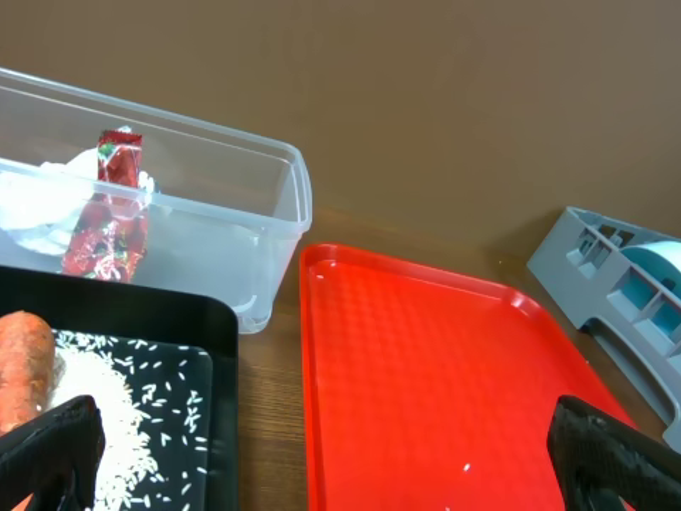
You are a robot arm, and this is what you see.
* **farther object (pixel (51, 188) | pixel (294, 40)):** pixel (294, 40)
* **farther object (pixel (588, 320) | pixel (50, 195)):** pixel (588, 320)
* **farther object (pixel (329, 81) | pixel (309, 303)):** pixel (329, 81)
